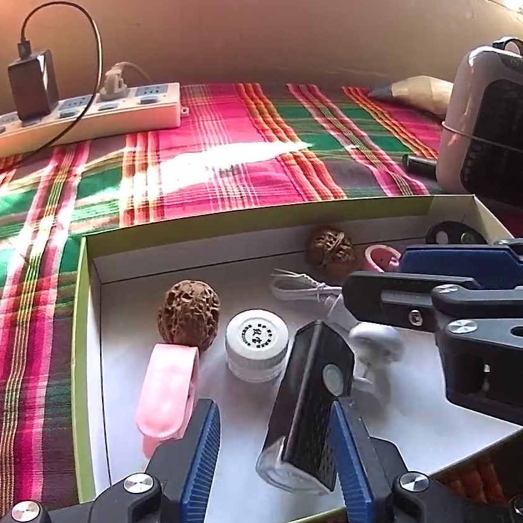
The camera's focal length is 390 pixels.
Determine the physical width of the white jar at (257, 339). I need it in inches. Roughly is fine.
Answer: approximately 1 in
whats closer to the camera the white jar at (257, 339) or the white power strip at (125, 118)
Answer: the white jar
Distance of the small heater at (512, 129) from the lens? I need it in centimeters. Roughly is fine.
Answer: approximately 22 cm
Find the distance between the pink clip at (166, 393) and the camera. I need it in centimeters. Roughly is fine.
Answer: approximately 13 cm
